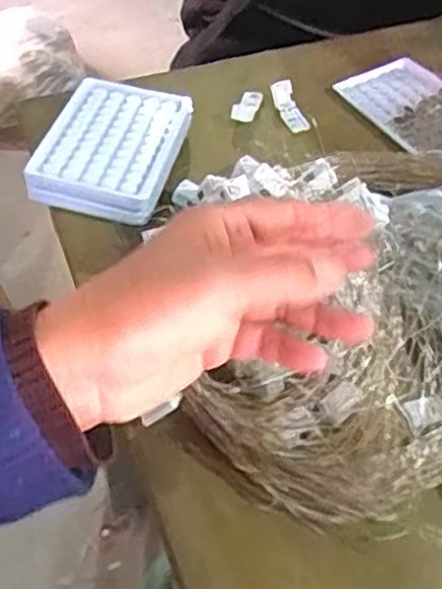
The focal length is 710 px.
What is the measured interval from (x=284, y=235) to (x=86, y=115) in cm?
30.2

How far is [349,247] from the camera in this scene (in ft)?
1.165

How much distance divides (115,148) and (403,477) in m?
0.311

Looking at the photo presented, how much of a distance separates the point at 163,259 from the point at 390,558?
9.18 inches

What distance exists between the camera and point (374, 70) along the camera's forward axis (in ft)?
2.223

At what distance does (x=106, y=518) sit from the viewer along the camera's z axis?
3.635 ft

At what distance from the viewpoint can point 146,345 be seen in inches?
10.96

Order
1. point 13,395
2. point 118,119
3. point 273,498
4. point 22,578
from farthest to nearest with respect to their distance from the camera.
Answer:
point 22,578 → point 118,119 → point 273,498 → point 13,395

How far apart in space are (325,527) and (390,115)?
380 millimetres

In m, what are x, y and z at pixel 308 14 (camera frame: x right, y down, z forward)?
(0.116, -0.371, 0.917)

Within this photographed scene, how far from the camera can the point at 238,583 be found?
1.314ft

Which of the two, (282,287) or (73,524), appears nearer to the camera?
(282,287)

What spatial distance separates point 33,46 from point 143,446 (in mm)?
1342

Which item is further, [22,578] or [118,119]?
[22,578]

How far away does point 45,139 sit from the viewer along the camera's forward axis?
0.535 metres

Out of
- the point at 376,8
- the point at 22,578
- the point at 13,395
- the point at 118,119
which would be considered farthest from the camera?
the point at 22,578

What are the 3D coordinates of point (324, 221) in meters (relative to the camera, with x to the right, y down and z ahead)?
(0.048, -0.034, 0.331)

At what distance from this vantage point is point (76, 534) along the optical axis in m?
1.094

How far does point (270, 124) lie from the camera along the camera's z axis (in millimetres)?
639

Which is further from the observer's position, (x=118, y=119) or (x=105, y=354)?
(x=118, y=119)

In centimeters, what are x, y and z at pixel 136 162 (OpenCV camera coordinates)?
(-6.4, -10.1, 53.6)

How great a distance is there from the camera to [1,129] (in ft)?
5.069

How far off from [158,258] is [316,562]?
0.709 feet
